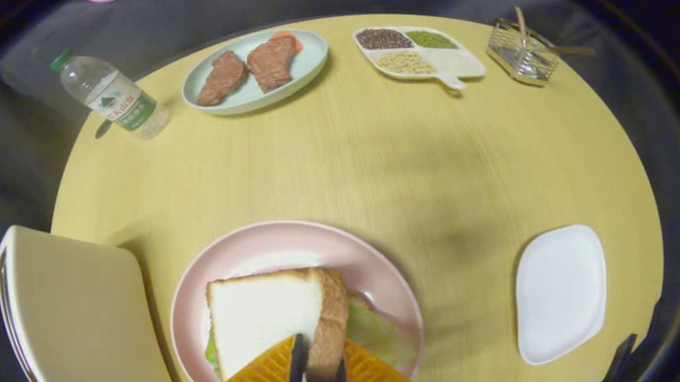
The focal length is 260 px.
### Report the depth value at the point at 457,376.
Options: 1.9 inches | 1.1 inches | 5.8 inches | 3.3 inches
5.8 inches

### Report the depth value at the point at 482,131.
Options: 10.1 inches | 3.7 inches | 16.5 inches | 6.1 inches
10.1 inches

### Report the depth value at the point at 108,179.
Options: 50.0 inches | 11.2 inches | 23.6 inches | 105.8 inches
11.2 inches

### Report the depth value at the point at 308,175.
Options: 9.7 inches | 14.2 inches | 4.4 inches | 6.5 inches
9.7 inches

### Report the depth value at the point at 176,227.
Options: 4.8 inches | 9.2 inches | 2.5 inches | 1.3 inches
9.2 inches

### Report the depth value at the point at 376,104.
Options: 11.0 inches | 23.4 inches | 5.2 inches | 49.7 inches
11.0 inches

